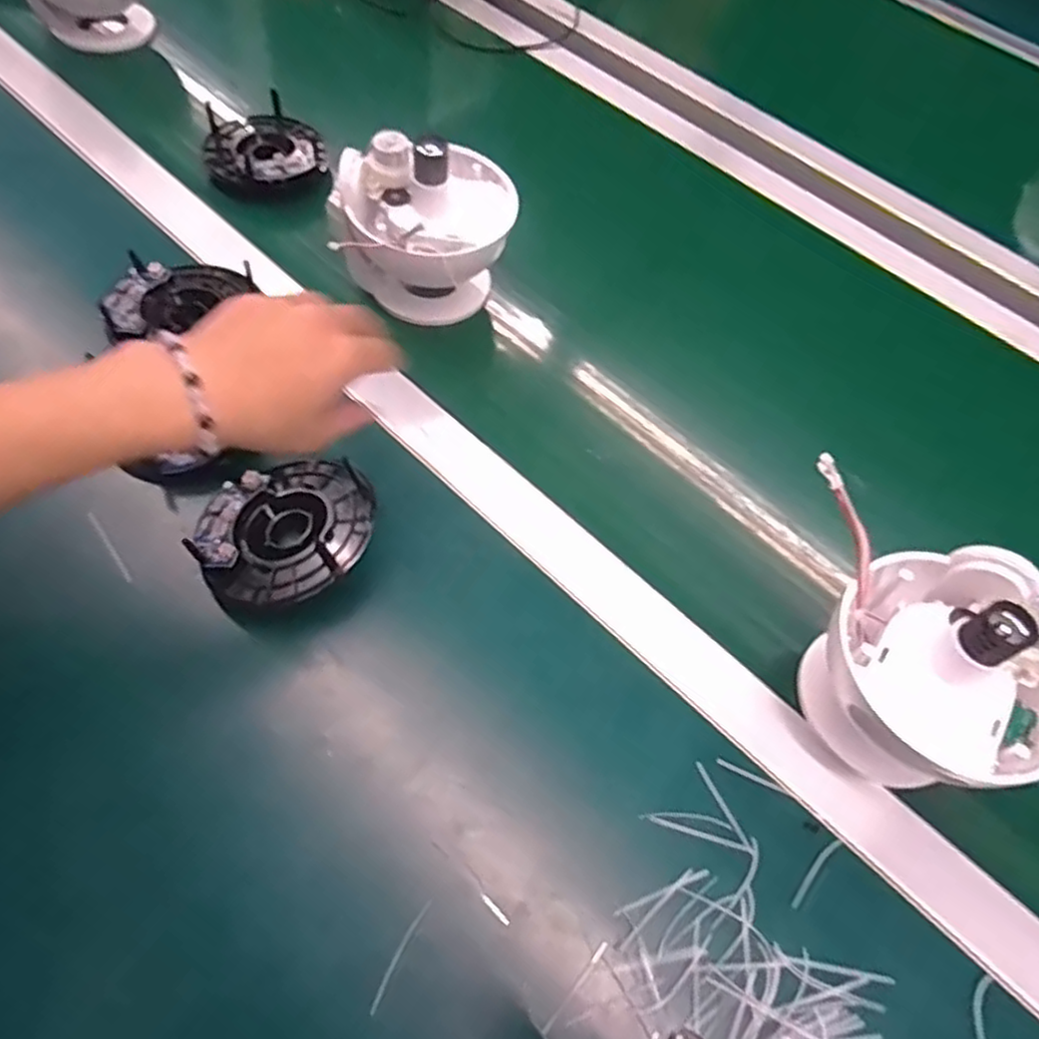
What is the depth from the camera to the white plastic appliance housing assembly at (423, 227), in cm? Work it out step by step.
Opposite edges: (429, 136), (429, 327)
True size parallel to the image plane ≈ 13.8 cm
Size in pixels = 327 - 136 = 191 px
Focal length ≈ 700 px
Depth = focal length · true size / size in pixels = 700 · 13.8 / 191 = 50.6 cm
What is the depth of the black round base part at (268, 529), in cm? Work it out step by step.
Opposite edges: (204, 582), (369, 482)
True size parallel to the image plane ≈ 10.9 cm
Size in pixels = √((369 - 204)² + (582 - 482)²) = 193 px
Depth = focal length · true size / size in pixels = 700 · 10.9 / 193 = 39.5 cm
